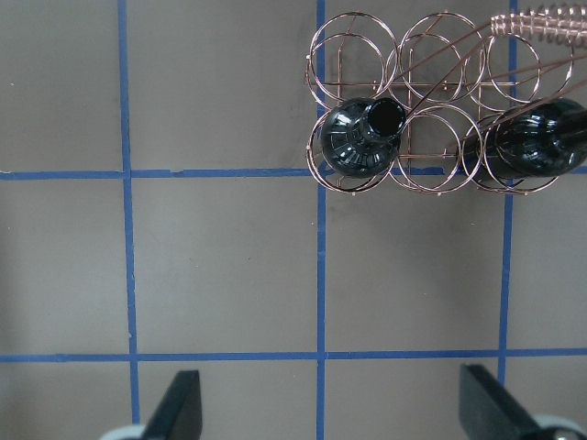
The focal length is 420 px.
Robot self-check: advance 10 inches in gripper direction; still short of the bottle seen at (361, 128)? Yes or no? -> no
The gripper should point straight at the bottle seen at (361, 128). How far must it move in each in-plane direction in inches? Roughly is fine. Don't use digits. -> one inch right, four inches up
